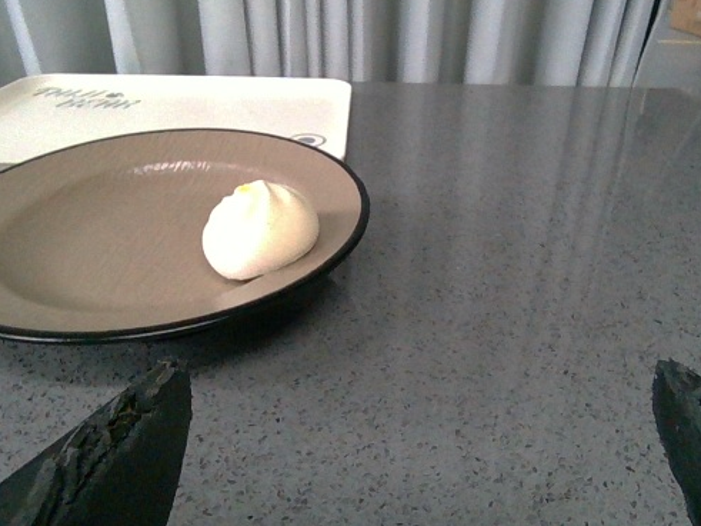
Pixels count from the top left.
sensor-to-point (34, 389) distance: 25.4 centimeters
depth reading for point (658, 393): 9.8 centimeters
depth order point (653, 472) vs point (404, 250) - farther: point (404, 250)
point (494, 220) depth from viewpoint: 39.5 centimeters
point (100, 96) camera depth: 62.4 centimeters
